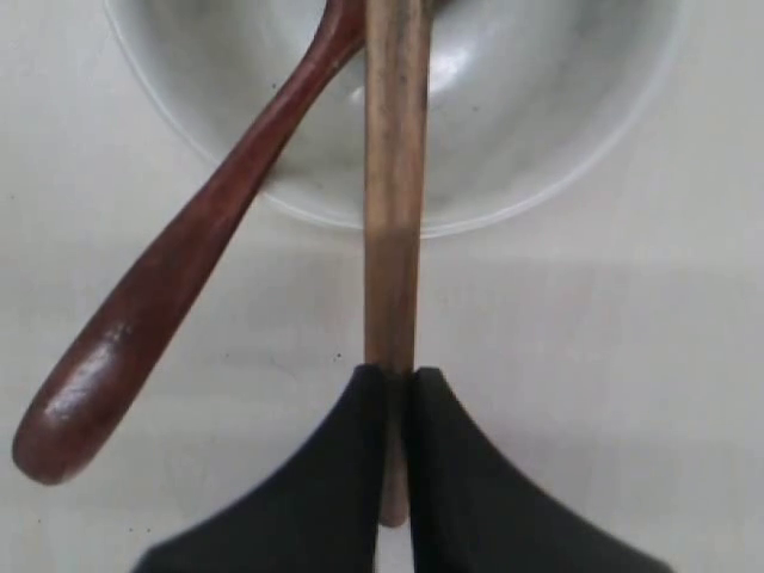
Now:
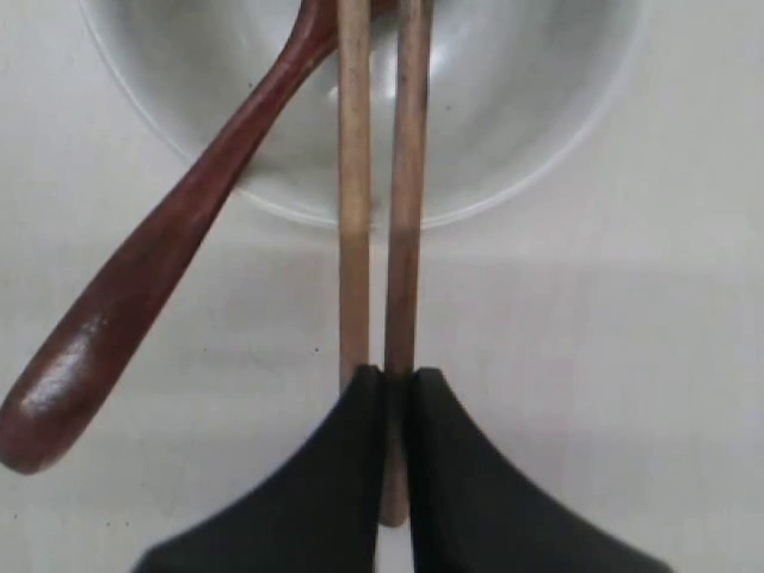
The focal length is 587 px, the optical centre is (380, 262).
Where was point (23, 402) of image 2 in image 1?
[45, 412]
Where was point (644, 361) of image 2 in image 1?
[675, 369]
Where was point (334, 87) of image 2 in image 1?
[359, 88]
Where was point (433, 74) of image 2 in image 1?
[458, 75]
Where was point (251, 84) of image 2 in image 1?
[275, 85]
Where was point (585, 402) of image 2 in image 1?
[614, 411]
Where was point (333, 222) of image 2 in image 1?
[357, 226]
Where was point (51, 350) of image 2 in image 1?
[74, 358]
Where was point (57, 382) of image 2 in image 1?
[80, 391]
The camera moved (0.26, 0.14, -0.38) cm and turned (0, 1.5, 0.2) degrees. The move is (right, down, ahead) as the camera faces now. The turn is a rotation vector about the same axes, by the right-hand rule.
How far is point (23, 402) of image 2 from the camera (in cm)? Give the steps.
Same point in image 1: (45, 412)
Lens distortion: small
With the camera's turn undone = (45, 412) rotated by (0, -1.5, -0.2) degrees = (25, 416)
Disparity in y = 416 - 402 = 14 px
Pixels from centre = 416 - 262 = 154 px
Depth = (focal length · move down - pixels from centre · move ahead) / disparity = (587 · 0.14 - 154 · (-0.38)) / 14 = (82.18 - (-58.52)) / 14 = 140.7 / 14 = 10.0 cm
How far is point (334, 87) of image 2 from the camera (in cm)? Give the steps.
Same point in image 1: (359, 88)
Lens distortion: small
With the camera's turn undone = (359, 88) rotated by (0, -1.5, -0.2) degrees = (343, 88)
Disparity in x = 343 - 334 = 9 px, too small to triangulate
Depth ≈ 18.0 cm
